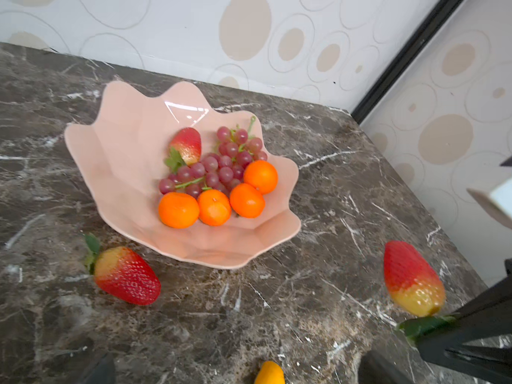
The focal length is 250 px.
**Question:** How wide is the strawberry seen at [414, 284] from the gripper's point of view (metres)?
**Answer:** Maybe 0.037 metres.

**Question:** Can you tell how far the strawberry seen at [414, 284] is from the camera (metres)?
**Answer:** Around 0.185 metres.

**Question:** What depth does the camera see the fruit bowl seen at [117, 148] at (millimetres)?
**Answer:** The fruit bowl seen at [117, 148] sits about 280 millimetres away.

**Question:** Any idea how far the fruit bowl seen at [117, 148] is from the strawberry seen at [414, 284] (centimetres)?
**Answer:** Just about 30.5 centimetres.

